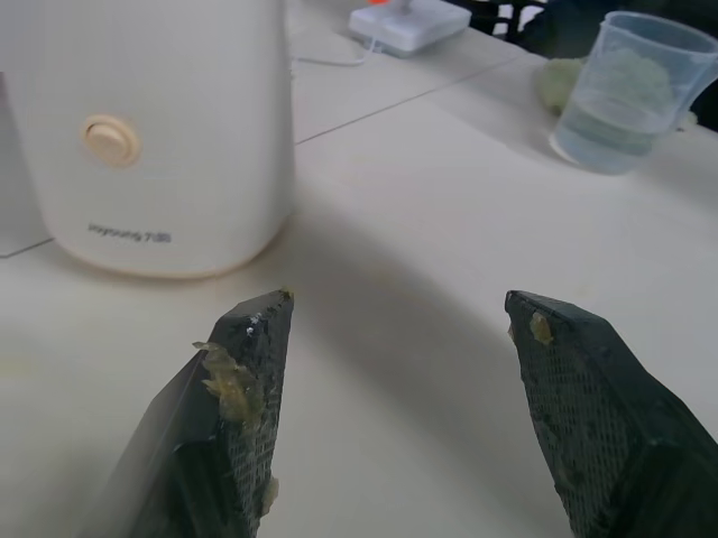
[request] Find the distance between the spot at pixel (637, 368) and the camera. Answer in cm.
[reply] 6.7 cm
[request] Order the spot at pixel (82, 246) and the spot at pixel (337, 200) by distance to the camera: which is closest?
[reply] The spot at pixel (82, 246)
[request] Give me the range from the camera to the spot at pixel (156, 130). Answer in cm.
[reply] 18.3 cm
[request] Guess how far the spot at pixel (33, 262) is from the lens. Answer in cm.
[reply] 22.9 cm
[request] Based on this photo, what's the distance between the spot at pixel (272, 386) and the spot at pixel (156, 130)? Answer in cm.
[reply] 14.5 cm
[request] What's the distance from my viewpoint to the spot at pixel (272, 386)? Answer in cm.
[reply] 8.4 cm
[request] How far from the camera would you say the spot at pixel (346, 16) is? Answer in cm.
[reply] 59.6 cm
